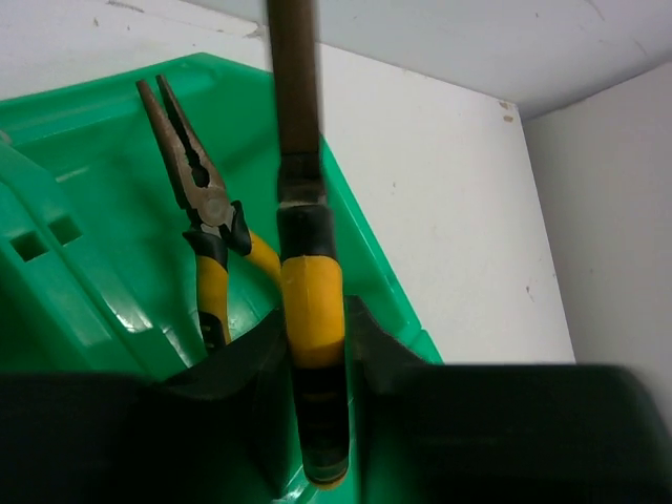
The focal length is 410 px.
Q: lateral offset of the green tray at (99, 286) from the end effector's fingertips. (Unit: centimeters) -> left by 6.3
